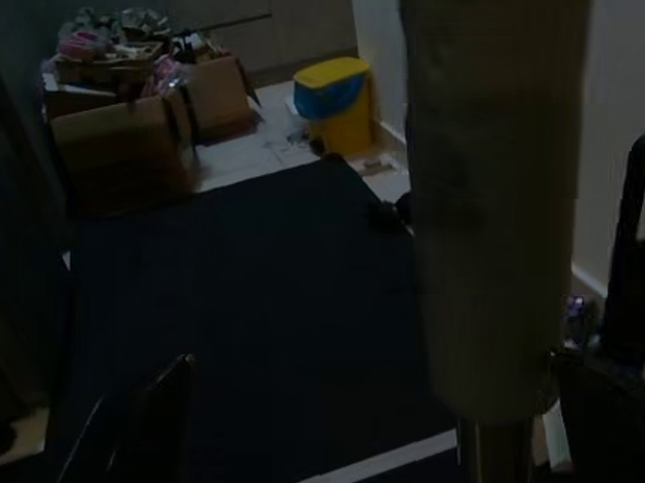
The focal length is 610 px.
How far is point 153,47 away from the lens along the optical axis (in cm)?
168.3

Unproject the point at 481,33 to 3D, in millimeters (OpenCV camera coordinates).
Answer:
(21, -28, 83)

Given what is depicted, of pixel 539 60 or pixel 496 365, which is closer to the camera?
pixel 539 60

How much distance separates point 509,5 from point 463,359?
0.063 meters

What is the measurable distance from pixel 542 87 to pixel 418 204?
28 millimetres

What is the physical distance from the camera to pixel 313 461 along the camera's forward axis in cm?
88.1

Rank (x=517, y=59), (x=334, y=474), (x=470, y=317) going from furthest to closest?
(x=334, y=474), (x=470, y=317), (x=517, y=59)

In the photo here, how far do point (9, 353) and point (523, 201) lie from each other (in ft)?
3.408

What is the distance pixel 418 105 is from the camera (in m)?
0.094

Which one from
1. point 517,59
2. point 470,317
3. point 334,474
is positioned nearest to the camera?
point 517,59

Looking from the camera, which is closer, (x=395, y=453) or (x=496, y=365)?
(x=496, y=365)

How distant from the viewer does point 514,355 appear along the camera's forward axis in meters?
0.110

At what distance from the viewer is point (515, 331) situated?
0.353ft

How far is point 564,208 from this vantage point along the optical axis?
0.098 metres

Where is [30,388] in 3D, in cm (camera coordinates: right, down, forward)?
(-48.9, 24.6, 100.0)

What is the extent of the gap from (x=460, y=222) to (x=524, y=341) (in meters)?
0.027

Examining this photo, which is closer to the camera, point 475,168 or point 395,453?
point 475,168

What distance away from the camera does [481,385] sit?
0.114 meters

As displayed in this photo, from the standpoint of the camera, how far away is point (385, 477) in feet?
2.768

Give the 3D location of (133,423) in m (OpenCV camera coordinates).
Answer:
(-0.026, 0.025, 0.081)

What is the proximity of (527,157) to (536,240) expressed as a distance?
0.050 ft

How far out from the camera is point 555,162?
0.093 meters

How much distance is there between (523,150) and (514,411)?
54 millimetres
